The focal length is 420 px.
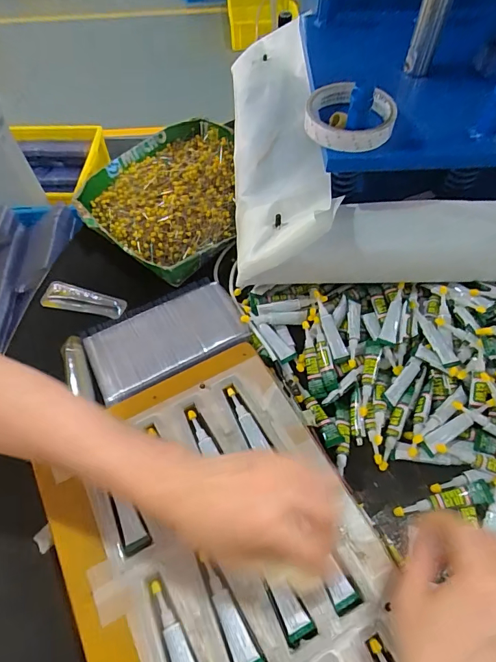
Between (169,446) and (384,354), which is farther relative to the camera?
(384,354)

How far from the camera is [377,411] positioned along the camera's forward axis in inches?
16.10

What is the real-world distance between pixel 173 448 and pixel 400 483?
0.737ft

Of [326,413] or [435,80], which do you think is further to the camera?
[435,80]

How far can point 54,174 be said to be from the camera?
1457mm

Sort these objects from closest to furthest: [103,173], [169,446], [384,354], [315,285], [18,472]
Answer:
[169,446], [18,472], [384,354], [315,285], [103,173]

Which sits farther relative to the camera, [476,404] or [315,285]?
[315,285]

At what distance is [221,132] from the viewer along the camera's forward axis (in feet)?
2.11

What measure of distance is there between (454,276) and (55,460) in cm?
43.9

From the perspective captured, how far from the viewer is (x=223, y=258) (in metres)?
0.54

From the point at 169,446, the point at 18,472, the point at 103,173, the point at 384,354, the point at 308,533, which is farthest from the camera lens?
the point at 103,173

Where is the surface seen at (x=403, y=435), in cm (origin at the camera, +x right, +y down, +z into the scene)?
(15.4, 10.4, 41.7)

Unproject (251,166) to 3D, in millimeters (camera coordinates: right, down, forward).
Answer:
(4, -204, 520)

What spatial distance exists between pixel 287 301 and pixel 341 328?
0.07 m

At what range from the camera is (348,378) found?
437 mm

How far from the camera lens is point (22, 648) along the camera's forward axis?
0.35 meters

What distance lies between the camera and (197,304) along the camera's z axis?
0.49 meters

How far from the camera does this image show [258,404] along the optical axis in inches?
15.76

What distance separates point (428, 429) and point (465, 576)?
0.531 feet

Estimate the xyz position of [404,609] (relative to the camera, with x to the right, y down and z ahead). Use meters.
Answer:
(0.098, 0.174, 0.263)

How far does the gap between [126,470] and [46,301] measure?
11.78 inches

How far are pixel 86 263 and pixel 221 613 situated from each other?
0.42 m

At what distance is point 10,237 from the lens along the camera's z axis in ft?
2.48
